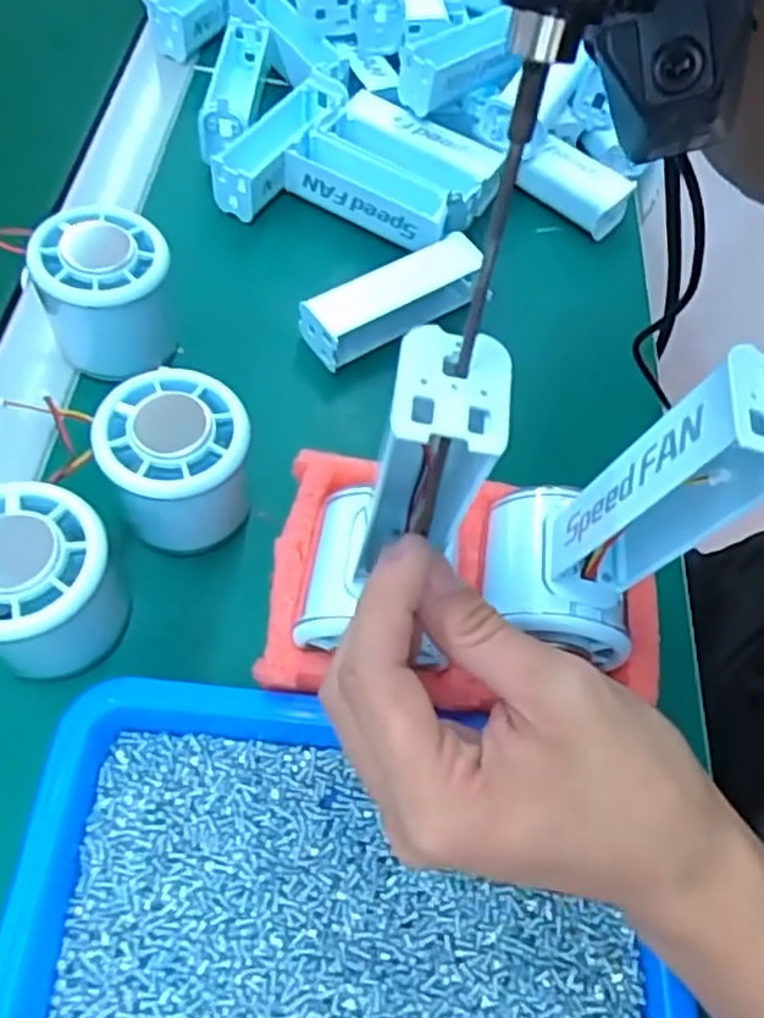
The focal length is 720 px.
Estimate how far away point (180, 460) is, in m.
0.264
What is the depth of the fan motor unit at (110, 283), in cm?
33.2
